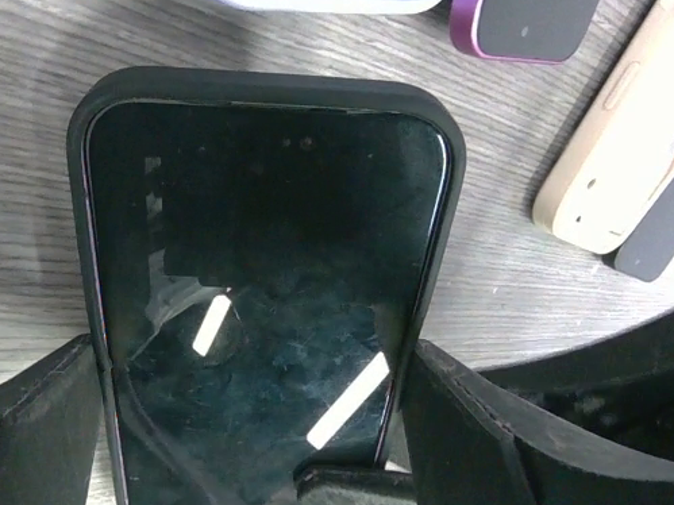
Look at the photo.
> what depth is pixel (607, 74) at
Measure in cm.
23.2 centimetres
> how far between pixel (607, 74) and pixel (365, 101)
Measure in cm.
16.3 centimetres
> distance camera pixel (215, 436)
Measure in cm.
14.3 centimetres
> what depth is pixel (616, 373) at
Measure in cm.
18.7 centimetres
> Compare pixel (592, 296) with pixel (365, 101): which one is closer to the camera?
Pixel (365, 101)
